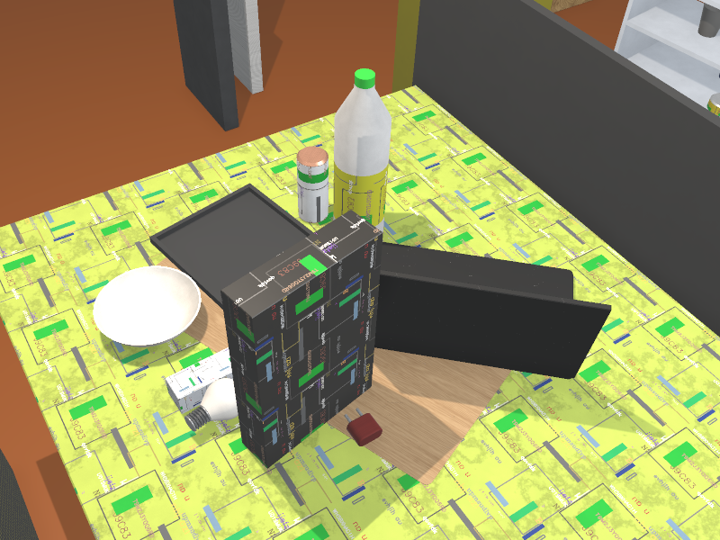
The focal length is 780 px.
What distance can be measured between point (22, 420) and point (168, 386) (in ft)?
3.171

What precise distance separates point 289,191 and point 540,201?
462 mm

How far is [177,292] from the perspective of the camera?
4.005 feet

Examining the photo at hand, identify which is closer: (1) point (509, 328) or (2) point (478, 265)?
(1) point (509, 328)

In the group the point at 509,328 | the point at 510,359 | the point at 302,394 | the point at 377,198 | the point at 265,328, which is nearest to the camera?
the point at 265,328

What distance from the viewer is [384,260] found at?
1289 mm

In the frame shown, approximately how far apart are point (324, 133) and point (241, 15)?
1.294 meters

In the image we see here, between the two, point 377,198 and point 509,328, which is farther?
point 377,198

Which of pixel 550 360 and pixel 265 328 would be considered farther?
pixel 550 360

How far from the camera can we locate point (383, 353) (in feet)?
3.839

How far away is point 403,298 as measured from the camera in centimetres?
103.8

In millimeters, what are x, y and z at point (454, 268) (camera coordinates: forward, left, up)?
(1282, -155, 2)

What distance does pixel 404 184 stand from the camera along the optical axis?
57.00 inches

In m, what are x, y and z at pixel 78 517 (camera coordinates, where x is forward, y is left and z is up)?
(1.694, 0.614, -0.540)

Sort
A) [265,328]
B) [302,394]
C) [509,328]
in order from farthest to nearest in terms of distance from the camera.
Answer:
[509,328]
[302,394]
[265,328]

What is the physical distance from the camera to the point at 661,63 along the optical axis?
97.01 inches

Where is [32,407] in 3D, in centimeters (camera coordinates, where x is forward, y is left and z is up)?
(188.3, 79.5, -33.3)

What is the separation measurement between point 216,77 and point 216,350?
158.9 cm

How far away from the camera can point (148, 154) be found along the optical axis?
8.453 ft

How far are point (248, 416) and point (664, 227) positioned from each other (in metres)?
0.716

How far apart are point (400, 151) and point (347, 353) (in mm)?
616

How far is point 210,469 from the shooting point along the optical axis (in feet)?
3.370

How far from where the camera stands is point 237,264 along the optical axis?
1285 millimetres
